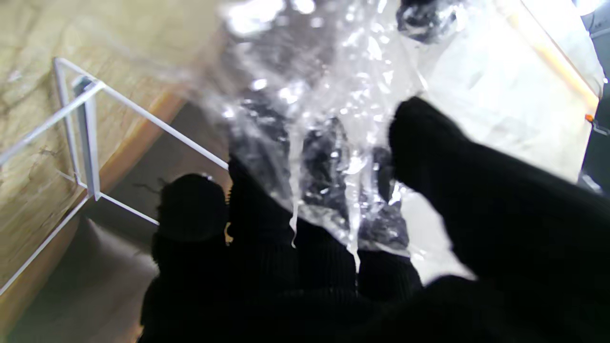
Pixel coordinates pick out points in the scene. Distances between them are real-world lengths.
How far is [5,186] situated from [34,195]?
0.193ft

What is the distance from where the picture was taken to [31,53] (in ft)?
0.48

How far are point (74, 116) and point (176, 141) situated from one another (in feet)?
0.74

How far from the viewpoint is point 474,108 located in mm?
724

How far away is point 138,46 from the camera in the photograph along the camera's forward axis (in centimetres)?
24.6

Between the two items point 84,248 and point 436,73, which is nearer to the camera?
point 84,248

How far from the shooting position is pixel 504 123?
2.501 ft

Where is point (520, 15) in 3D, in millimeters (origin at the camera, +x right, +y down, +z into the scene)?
(673, -486, 797)

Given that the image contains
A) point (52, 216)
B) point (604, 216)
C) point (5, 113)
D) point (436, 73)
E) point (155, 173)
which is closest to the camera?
point (604, 216)

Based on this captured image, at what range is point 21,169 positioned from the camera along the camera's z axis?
0.679 ft

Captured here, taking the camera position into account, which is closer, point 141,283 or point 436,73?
point 141,283

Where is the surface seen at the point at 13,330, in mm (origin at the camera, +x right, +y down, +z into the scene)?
(-392, 215, 339)

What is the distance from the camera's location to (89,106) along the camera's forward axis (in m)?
0.20

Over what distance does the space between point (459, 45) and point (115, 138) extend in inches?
33.00

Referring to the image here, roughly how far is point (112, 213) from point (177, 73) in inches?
9.24

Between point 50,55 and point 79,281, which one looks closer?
point 50,55

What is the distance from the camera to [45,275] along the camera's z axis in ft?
1.16

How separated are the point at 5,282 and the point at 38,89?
1.045 ft

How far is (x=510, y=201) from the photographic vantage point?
0.06 m

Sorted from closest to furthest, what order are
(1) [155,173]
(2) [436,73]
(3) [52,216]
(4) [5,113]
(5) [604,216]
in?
(5) [604,216], (4) [5,113], (3) [52,216], (1) [155,173], (2) [436,73]

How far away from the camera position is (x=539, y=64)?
33.23 inches

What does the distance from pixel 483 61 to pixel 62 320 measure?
1.08 meters

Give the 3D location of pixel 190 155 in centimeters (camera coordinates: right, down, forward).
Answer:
(-19.7, -2.7, 45.0)
